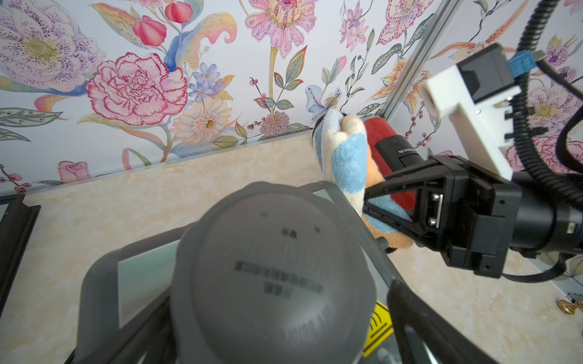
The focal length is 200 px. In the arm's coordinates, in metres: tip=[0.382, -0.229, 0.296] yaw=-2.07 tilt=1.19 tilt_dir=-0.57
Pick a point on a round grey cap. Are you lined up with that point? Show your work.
Round grey cap: pixel (271, 276)
Spot straight below the gripper: (289, 293)
Gap right in the image ≈ -0.013 m
Gap up in the image ≈ -0.006 m, after correcting for the viewing angle (in raw pixels, the point is above the landing spot)
Image right, in the arm's axes = (cos(yaw), sin(yaw)) = (cos(-2.07), sin(-2.07)) = (-0.479, -0.878)
Image up, in the arm's axes = (-sin(yaw), cos(yaw)) = (0.878, -0.479)
Move = gap right × image right + gap up × image up = -0.013 × (-0.479, -0.878) + (-0.006) × (0.878, -0.479) = (0.001, 0.014) m
Goal = tip + move = (0.382, -0.229) + (0.001, 0.014) = (0.383, -0.215) m
Length of the move = √(0.001² + 0.014²) = 0.014 m
Lined up (within 0.02 m)? 0.014 < 0.02, so yes
